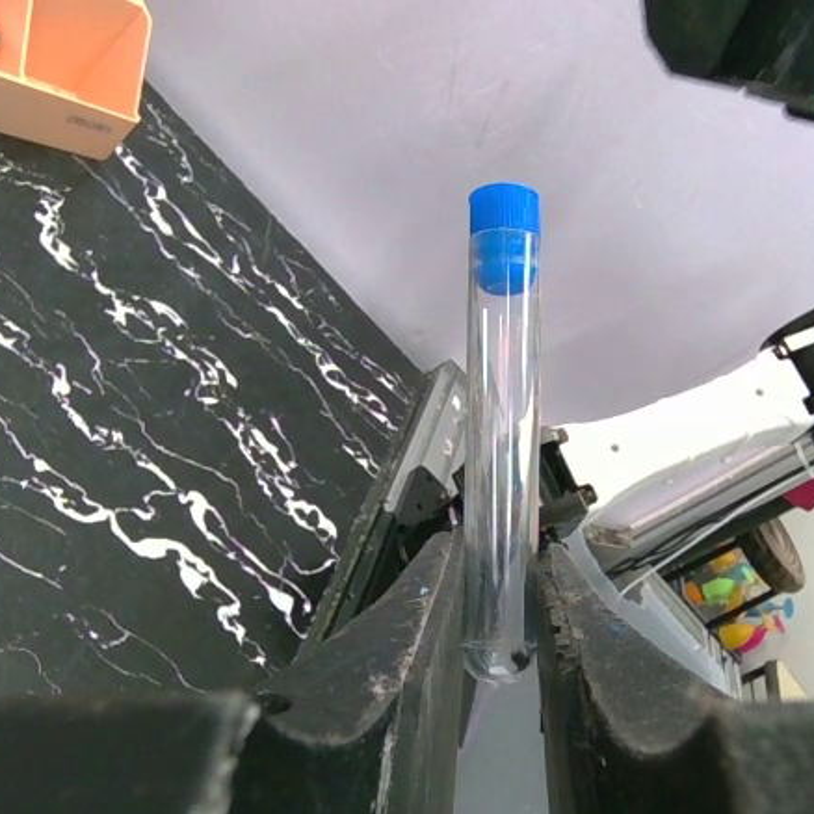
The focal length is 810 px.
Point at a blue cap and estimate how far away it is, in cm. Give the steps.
Position in the image: (504, 203)
Endpoints: (471, 208), (538, 208)
Apparent size = 538 − 471 = 67 px
Physical size ≈ 1.1 cm
Depth = focal length × physical size / apparent size = 810 × 1.1 / 67 = 13.3 cm
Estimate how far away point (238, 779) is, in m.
0.037
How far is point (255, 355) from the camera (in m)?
0.595
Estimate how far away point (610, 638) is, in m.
0.095
